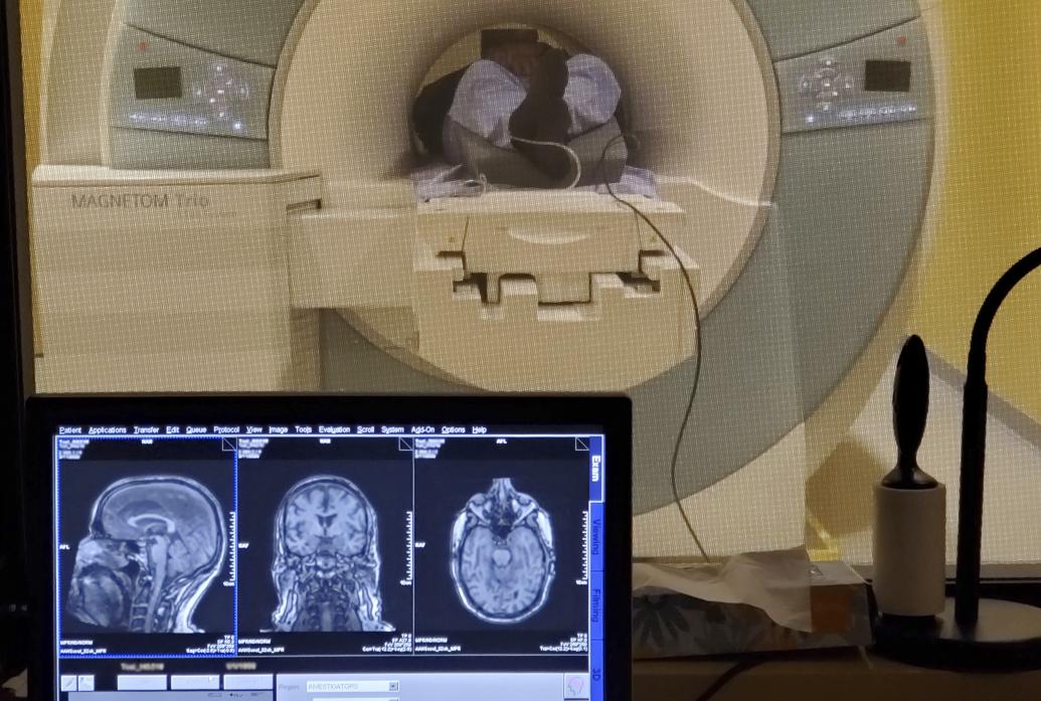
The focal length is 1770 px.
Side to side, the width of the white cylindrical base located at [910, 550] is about five centimetres.
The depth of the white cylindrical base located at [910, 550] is one hundred thirty-seven centimetres.
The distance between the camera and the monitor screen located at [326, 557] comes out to one hundred twenty-one centimetres.
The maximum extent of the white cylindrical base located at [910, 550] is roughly ten centimetres.
